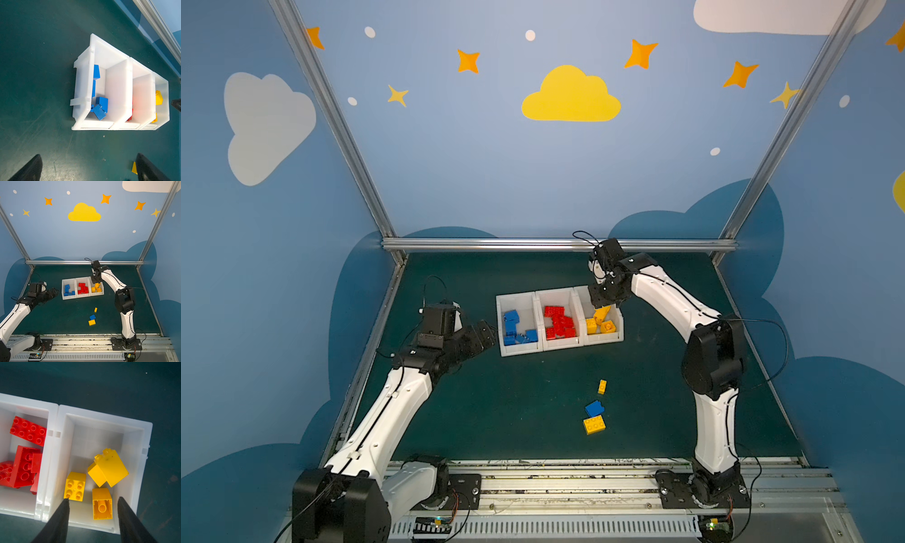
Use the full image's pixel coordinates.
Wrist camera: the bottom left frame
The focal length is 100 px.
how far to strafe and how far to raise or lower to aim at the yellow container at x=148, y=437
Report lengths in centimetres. right: 7.5; up: 3.9
